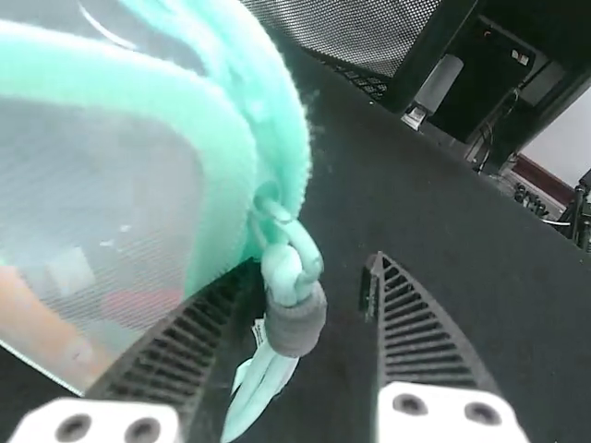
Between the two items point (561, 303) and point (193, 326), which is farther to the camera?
point (561, 303)

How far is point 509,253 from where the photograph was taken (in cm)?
35.4

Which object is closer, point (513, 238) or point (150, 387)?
point (150, 387)

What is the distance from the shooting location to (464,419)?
0.07m

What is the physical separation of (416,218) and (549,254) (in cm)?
13.1

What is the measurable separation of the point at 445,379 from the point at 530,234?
33.6 centimetres

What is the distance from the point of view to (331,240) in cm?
30.2

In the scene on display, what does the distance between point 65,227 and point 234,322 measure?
7.0 cm

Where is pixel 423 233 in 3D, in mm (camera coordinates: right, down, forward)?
(96, 9, 335)

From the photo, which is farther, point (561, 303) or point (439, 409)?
point (561, 303)

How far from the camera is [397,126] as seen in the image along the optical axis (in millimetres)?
396

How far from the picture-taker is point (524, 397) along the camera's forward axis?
28.5 centimetres

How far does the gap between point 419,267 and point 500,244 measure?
3.60 inches

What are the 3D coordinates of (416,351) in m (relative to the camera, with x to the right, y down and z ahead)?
(0.025, 0.029, 0.095)

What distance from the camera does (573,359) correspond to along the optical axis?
1.036 ft

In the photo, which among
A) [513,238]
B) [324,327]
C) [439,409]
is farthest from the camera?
[513,238]

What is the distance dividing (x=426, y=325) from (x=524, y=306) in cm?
27.0

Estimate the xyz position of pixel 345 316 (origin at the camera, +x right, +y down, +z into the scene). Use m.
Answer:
(0.027, 0.062, 0.274)

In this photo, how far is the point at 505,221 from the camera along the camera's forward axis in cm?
37.3

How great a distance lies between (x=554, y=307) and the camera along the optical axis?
337 mm

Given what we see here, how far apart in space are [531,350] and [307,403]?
0.590ft

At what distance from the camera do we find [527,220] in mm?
384

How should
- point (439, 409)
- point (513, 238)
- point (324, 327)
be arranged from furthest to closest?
point (513, 238) > point (324, 327) > point (439, 409)
